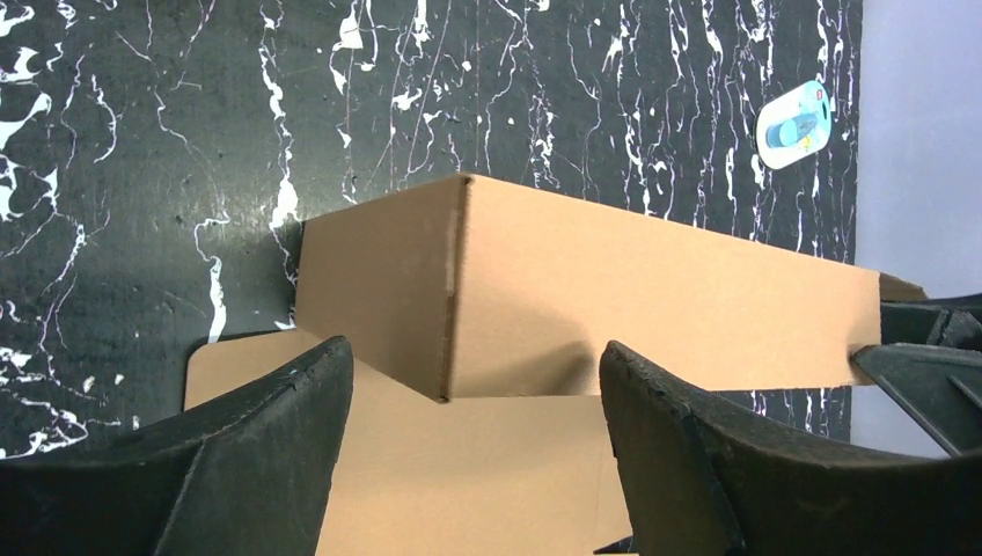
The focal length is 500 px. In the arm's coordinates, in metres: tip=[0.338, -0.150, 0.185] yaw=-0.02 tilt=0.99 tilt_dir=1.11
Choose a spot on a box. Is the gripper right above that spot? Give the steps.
Box: at (478, 277)
Going straight down, the gripper lands at: (474, 342)
Gap right in the image ≈ -0.006 m
Gap up in the image ≈ 0.020 m
Image right, in the arm's axes = (cos(yaw), sin(yaw)) = (cos(-0.02), sin(-0.02)) = (1.000, -0.020)
Image up, in the arm's axes = (-sin(yaw), cos(yaw)) = (0.020, 1.000)
Move = gap right × image right + gap up × image up = -0.006 × (1.000, -0.020) + 0.020 × (0.020, 1.000) = (-0.006, 0.020) m
New position = tip + move = (0.338, -0.150) + (-0.006, 0.020) = (0.332, -0.130) m
Distance to move = √((-0.006)² + 0.020²) = 0.021 m
Lined up (within 0.02 m)? 0.021 ≥ 0.02, so no
